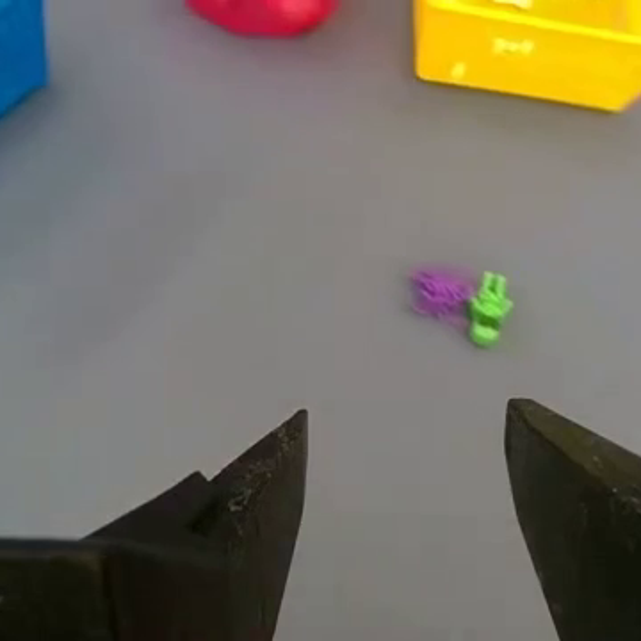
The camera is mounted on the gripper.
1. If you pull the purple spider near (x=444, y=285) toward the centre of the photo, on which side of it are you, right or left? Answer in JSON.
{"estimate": "left"}
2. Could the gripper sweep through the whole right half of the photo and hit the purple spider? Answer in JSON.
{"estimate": "yes"}
